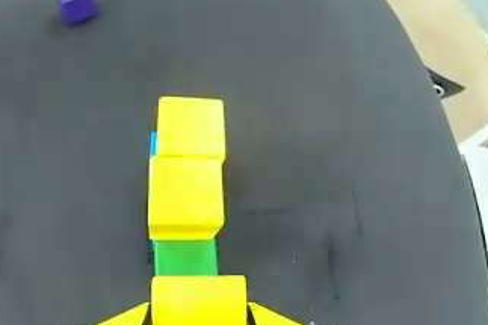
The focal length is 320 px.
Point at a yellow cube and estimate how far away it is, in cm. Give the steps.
Pixel: (186, 194)
Opposite edges: (185, 157), (185, 239)
Apparent size = 239 - 157 = 82 px
True size ≈ 3.4 cm
Distance from the camera = focal length · true size / apparent size = 320 · 3.4 / 82 = 13.3 cm
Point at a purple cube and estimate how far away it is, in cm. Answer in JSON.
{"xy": [77, 5], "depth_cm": 24.6}
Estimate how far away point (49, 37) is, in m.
0.254
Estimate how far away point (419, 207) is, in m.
0.253
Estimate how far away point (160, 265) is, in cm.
13.6
